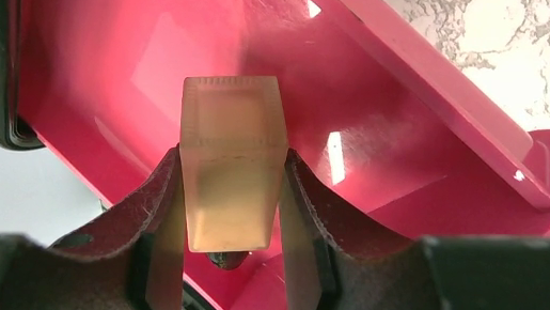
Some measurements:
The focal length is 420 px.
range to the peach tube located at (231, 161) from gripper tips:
2.5 cm
